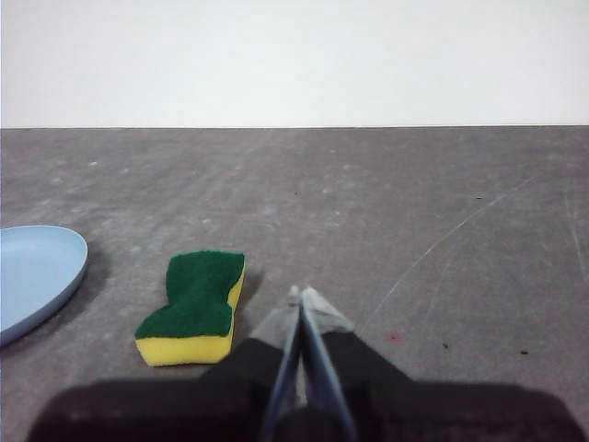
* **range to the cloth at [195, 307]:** 30.9 cm.
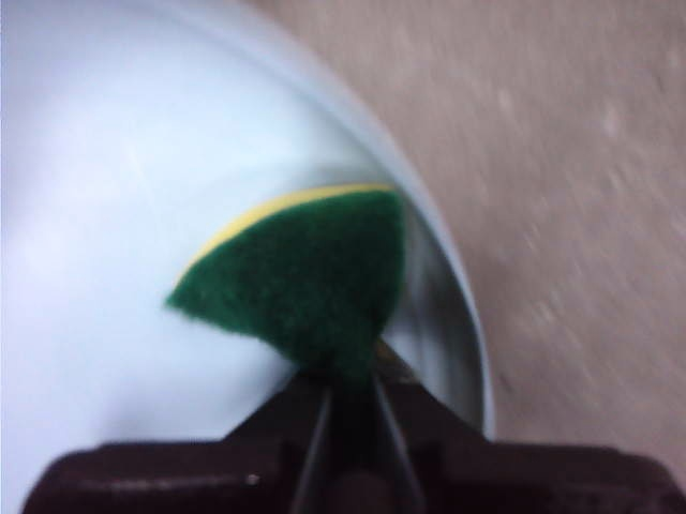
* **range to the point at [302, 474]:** 7.2 cm.
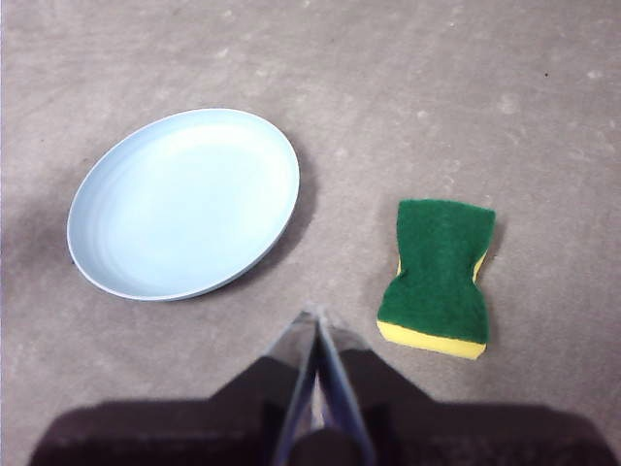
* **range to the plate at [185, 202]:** 38.9 cm.
